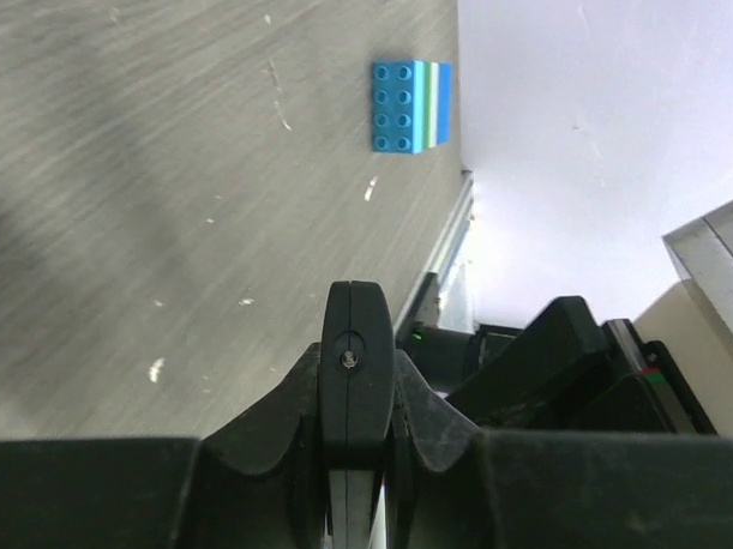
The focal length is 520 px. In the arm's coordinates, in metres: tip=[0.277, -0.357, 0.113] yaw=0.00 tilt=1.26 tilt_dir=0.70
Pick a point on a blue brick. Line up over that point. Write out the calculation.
Blue brick: pixel (396, 95)
Where the gripper would land: (352, 352)
Error right in the image ≈ 0.240 m
Error up in the image ≈ 0.107 m
Image right, in the arm's axes = (cos(yaw), sin(yaw)) = (cos(0.00), sin(0.00)) = (1.000, 0.000)
Image up, in the arm's axes = (-sin(yaw), cos(yaw)) = (0.000, 1.000)
Move = error right × image right + error up × image up = 0.240 × (1.000, 0.000) + 0.107 × (0.000, 1.000) = (0.240, 0.107) m
Goal = tip + move = (0.277, -0.357) + (0.240, 0.107) = (0.517, -0.250) m
Length of the move = √(0.240² + 0.107²) = 0.263 m
Already lined up (within 0.02 m)? 0.263 ≥ 0.02, so no
